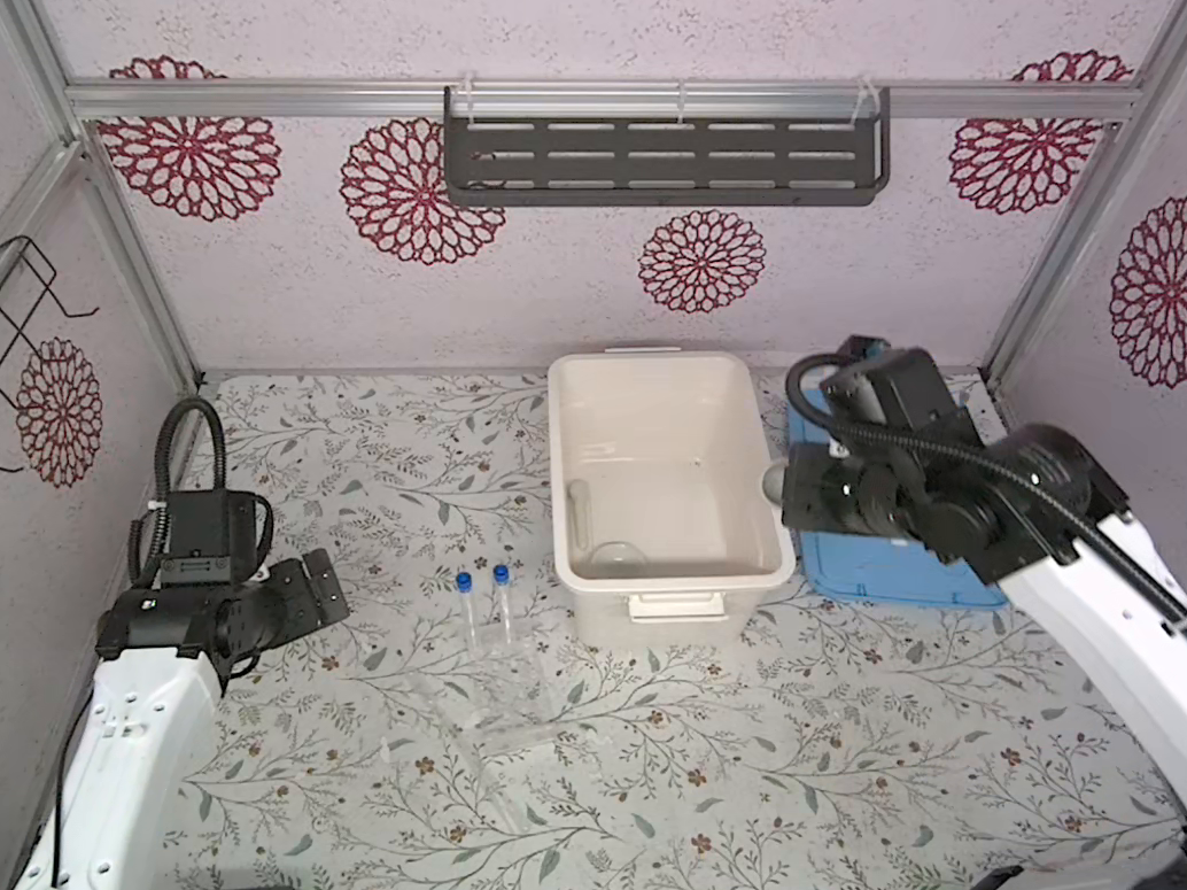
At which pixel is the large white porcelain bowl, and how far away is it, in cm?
(617, 557), 102.1 cm
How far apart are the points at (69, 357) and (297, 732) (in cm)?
50.8
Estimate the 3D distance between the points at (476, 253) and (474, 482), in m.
0.305
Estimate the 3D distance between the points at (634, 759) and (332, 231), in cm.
73.9
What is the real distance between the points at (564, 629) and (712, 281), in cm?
52.5
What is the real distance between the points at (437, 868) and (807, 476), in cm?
52.4
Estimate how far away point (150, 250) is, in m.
1.108
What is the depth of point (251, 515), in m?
0.656
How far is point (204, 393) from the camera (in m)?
1.253
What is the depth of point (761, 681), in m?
0.942
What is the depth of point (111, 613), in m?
0.553
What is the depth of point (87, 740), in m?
0.484
